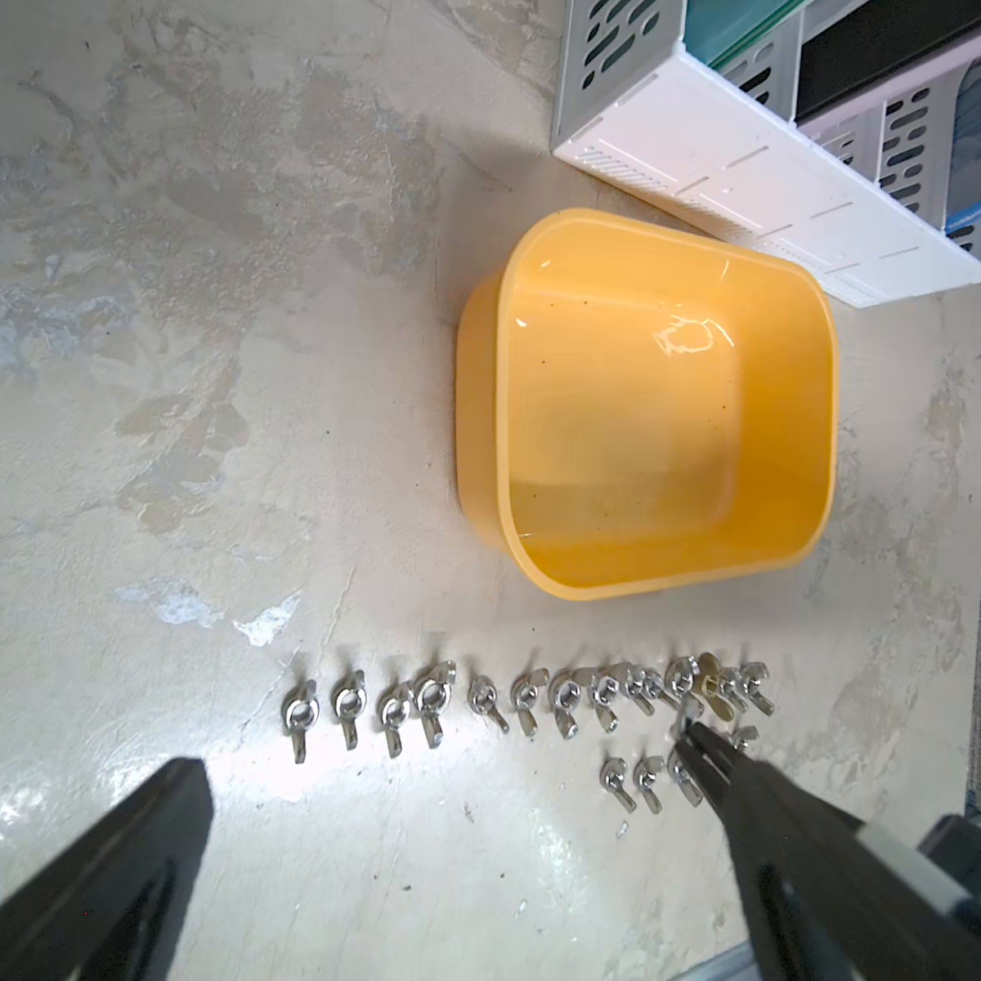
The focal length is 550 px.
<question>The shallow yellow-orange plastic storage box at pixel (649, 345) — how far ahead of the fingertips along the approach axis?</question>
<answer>282 millimetres.</answer>
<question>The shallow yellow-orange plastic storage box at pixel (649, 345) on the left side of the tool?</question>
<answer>No.</answer>
